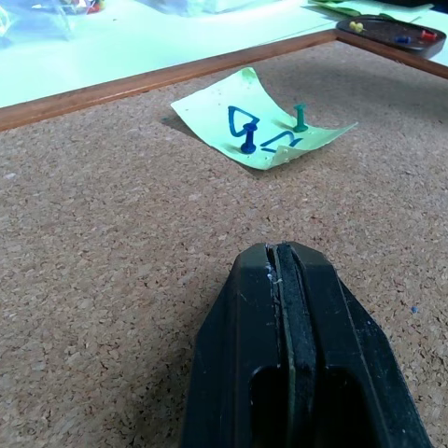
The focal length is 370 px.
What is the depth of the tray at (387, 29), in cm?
35.5
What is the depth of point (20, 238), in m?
0.12
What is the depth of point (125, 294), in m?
0.11
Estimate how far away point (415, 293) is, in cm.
11.4
